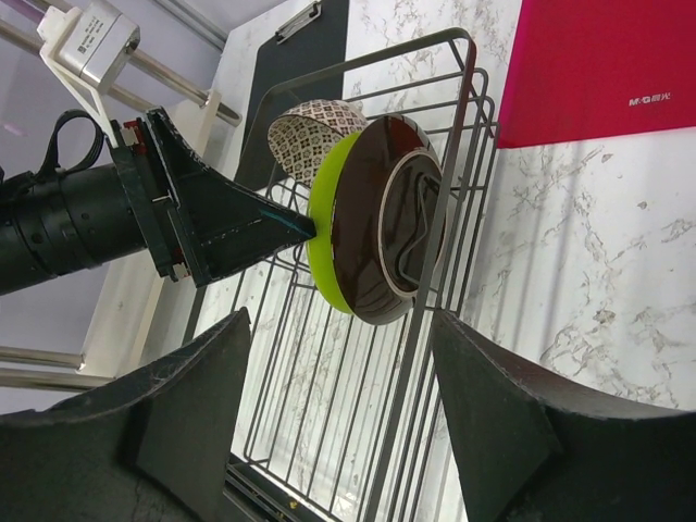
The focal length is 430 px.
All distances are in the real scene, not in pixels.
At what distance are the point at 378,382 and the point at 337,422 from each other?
6.2cm

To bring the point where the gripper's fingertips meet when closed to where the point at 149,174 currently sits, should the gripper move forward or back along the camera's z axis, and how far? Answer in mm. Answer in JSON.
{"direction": "forward", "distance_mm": 86}

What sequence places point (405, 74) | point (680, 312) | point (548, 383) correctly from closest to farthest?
point (548, 383) → point (680, 312) → point (405, 74)

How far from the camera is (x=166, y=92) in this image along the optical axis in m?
0.811

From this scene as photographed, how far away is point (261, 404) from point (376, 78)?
1.355 ft

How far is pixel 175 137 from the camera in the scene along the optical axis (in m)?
0.225

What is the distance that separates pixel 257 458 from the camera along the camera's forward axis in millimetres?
469

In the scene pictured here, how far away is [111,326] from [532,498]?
729 mm

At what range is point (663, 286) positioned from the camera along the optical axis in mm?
272

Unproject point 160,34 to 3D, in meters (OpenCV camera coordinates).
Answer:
(-0.363, -0.445, 0.822)

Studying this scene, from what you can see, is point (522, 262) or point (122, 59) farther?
point (522, 262)

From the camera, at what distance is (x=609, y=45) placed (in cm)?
33.8

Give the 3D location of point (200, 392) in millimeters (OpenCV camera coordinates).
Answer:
(-34, 30, 98)

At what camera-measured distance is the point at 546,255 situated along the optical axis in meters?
0.327

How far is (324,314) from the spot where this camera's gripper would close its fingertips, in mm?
318

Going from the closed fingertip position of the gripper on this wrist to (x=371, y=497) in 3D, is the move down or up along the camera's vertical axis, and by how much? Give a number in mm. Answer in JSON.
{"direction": "down", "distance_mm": 114}

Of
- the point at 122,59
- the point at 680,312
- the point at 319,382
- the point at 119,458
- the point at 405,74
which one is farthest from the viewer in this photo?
the point at 405,74

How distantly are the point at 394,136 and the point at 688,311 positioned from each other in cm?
21.7

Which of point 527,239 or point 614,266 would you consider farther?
point 527,239

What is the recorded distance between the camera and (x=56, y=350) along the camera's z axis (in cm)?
73.5

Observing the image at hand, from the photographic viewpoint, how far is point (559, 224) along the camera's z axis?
0.327m

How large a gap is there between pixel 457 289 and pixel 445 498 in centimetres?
16.5

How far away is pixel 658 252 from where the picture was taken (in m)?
0.279

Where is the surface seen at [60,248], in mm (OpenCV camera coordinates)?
(-159, -8, 234)

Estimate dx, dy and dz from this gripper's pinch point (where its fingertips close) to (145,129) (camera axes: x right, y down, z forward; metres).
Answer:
(-0.107, -0.093, 0.080)

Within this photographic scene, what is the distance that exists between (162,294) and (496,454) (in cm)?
72.3

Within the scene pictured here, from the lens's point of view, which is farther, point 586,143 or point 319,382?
point 319,382
